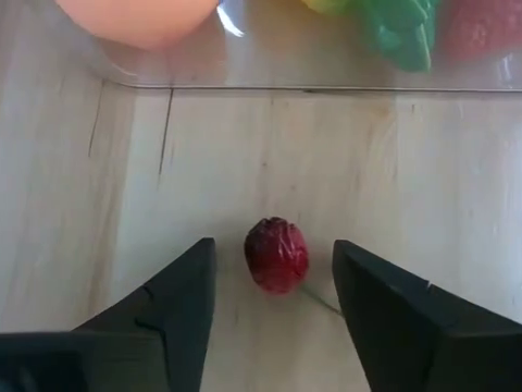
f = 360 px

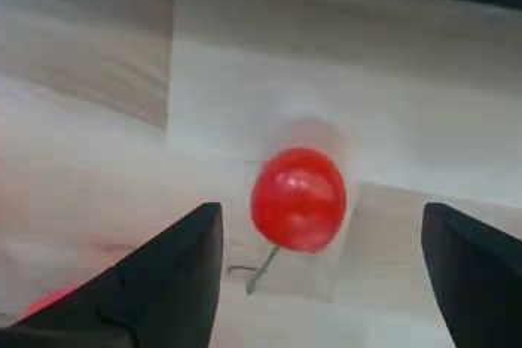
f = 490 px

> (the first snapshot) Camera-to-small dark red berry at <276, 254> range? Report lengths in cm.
Looks like 9.3 cm.
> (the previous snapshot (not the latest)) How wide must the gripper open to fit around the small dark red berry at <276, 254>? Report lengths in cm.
That'd be about 1.7 cm.
